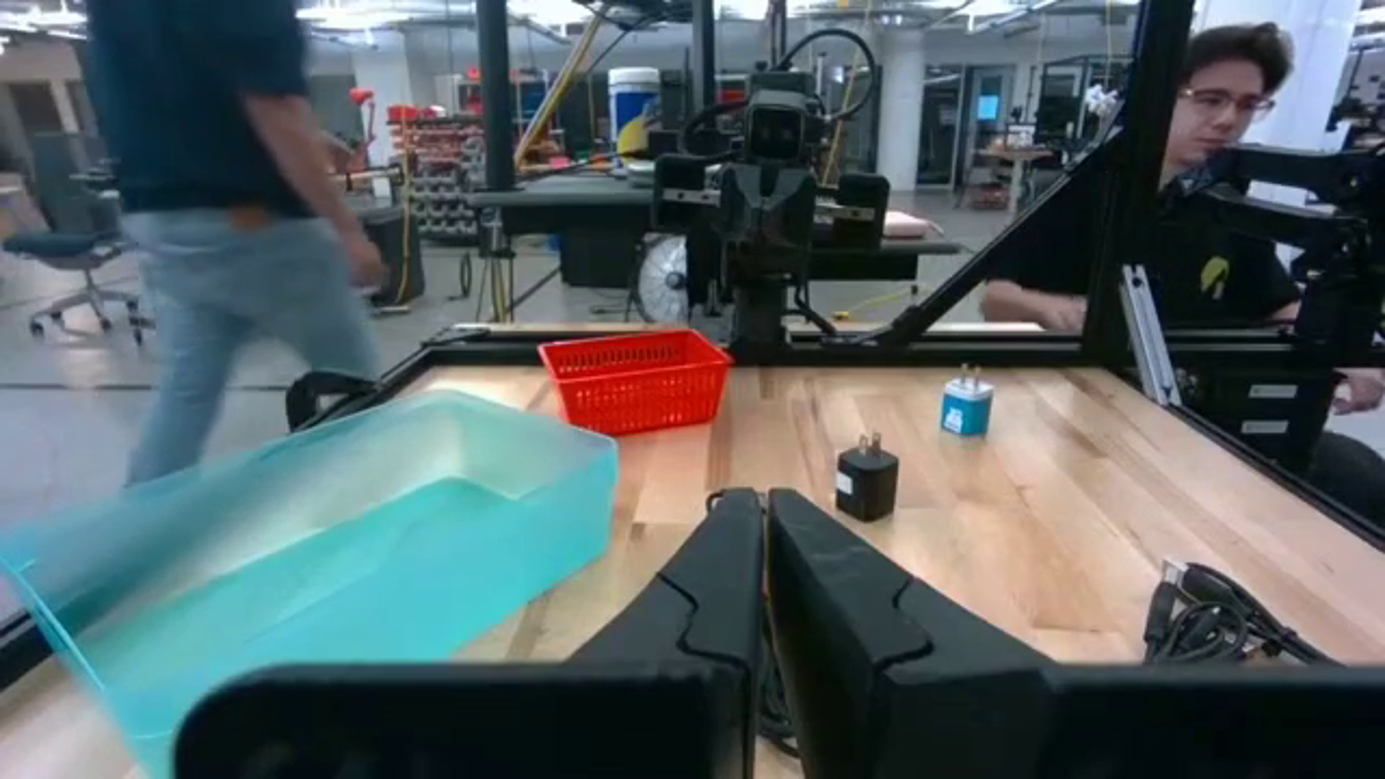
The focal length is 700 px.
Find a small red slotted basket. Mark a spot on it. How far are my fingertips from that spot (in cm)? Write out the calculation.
Where the fingertips would meet: pixel (763, 518), depth ≈ 11.0 cm
Small red slotted basket: pixel (641, 381), depth ≈ 57.7 cm
Forward = object depth - fingertip depth = 57.7 - 11.0 = 46.7 cm
Right of the fingertips ≈ -5.7 cm
Down from the fingertips ≈ -3.1 cm
Distance = sqrt(forward^2 + right^2 + down^2) = sqrt(46.7^2 + (-5.7)^2 + (-3.1)^2) = 47.1 cm
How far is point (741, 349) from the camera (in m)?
0.74
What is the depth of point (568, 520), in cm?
39.8
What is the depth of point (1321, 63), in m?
2.71
